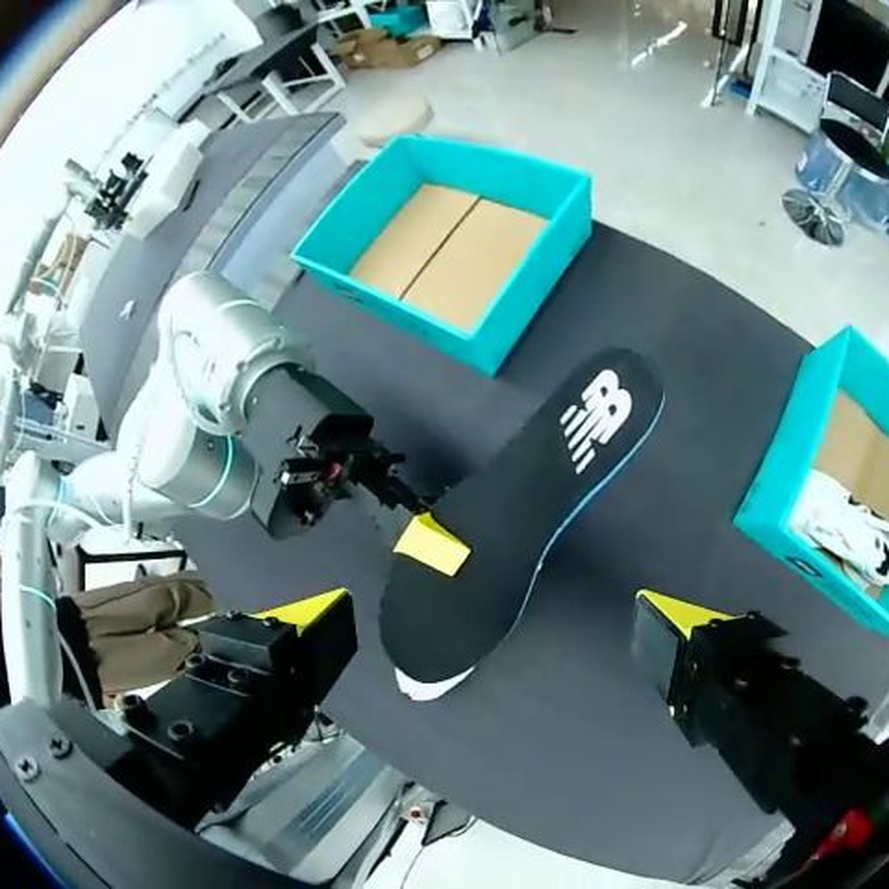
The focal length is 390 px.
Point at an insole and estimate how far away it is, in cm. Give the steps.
Location: (443, 621)
Opposite edges: (469, 476), (556, 540)
Apparent size = √((556 − 469)² + (540 − 476)²) = 108 px
Physical size ≈ 6.3 cm
Depth = focal length × physical size ÷ apparent size = 390 × 6.3 ÷ 108 = 22.8 cm
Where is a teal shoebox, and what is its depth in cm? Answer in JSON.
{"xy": [452, 236], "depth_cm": 59.5}
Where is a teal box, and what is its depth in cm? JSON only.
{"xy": [813, 397], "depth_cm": 37.6}
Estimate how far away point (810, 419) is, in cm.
36.4
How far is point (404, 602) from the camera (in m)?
0.239
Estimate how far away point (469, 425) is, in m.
0.552
